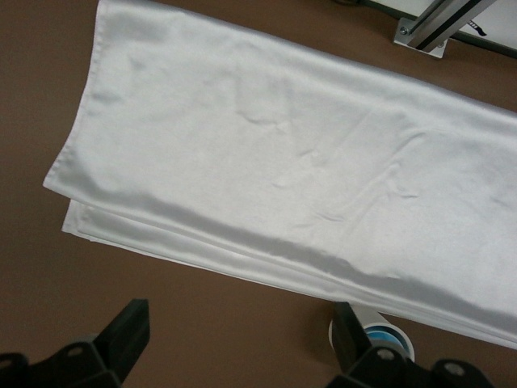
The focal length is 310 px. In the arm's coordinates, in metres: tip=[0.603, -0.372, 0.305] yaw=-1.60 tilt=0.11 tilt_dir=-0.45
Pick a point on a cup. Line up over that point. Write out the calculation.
Cup: at (379, 332)
Where the gripper would land: (245, 243)
Gap right in the picture ≈ 0.171 m
Gap up in the picture ≈ -0.113 m
Picture right, in the arm's axes = (cos(yaw), sin(yaw)) = (cos(-1.60), sin(-1.60)) = (-0.029, -1.000)
Picture up, in the arm's axes = (-sin(yaw), cos(yaw)) = (1.000, -0.029)
Move = gap right × picture right + gap up × picture up = 0.171 × (-0.029, -1.000) + (-0.113) × (1.000, -0.029) = (-0.118, -0.168) m
Goal = tip + move = (0.603, -0.372) + (-0.118, -0.168) = (0.485, -0.540) m
Length of the move = √((-0.118)² + (-0.168)²) = 0.205 m
Lined up already (within 0.02 m)? 0.205 ≥ 0.02, so no
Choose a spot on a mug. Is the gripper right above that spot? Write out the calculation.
Mug: at (408, 346)
Where the gripper would land: (245, 243)
Gap right in the picture ≈ 0.205 m
Gap up in the picture ≈ -0.128 m
Picture right, in the arm's axes = (cos(yaw), sin(yaw)) = (cos(-1.60), sin(-1.60)) = (-0.029, -1.000)
Picture up, in the arm's axes = (-sin(yaw), cos(yaw)) = (1.000, -0.029)
Move = gap right × picture right + gap up × picture up = 0.205 × (-0.029, -1.000) + (-0.128) × (1.000, -0.029) = (-0.134, -0.201) m
Goal = tip + move = (0.603, -0.372) + (-0.134, -0.201) = (0.469, -0.573) m
Length of the move = √((-0.134)² + (-0.201)²) = 0.242 m
Lined up (within 0.02 m)? 0.242 ≥ 0.02, so no
